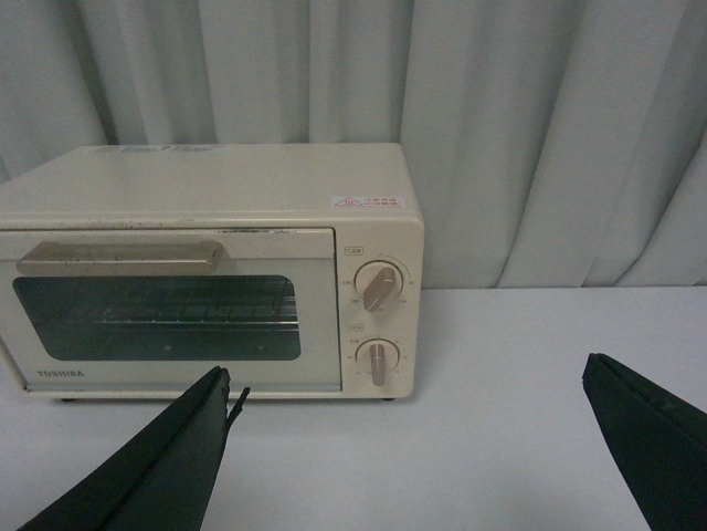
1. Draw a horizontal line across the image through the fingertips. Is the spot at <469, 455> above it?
no
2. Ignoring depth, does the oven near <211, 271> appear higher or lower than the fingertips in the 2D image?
higher
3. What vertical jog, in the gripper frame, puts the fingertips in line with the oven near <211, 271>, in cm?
down: 7.7 cm
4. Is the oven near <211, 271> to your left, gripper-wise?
yes
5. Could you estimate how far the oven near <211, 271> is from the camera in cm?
29.2 cm
